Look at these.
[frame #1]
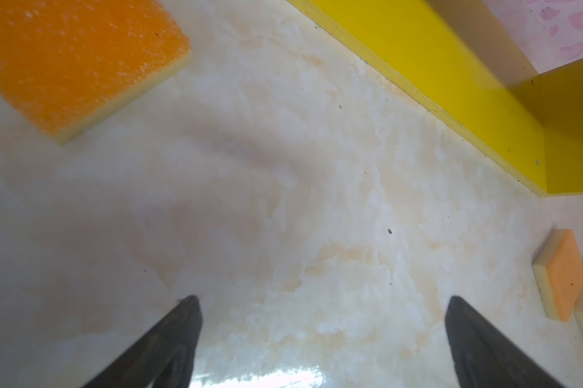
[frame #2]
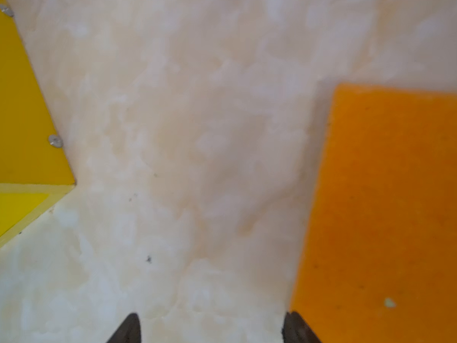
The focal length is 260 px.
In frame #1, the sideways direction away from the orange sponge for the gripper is left.
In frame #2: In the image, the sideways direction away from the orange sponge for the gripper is left.
